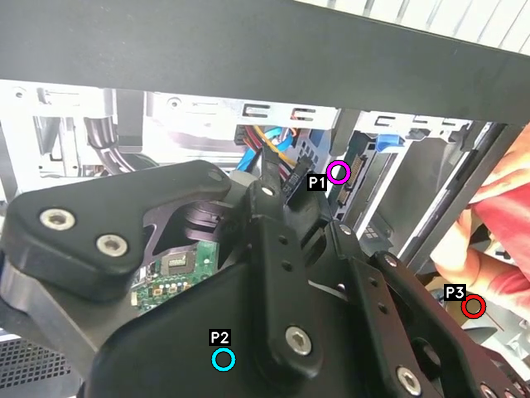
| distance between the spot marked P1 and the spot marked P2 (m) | 0.163 |
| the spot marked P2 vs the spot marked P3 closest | spot marked P2 |
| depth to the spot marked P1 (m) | 0.209 |
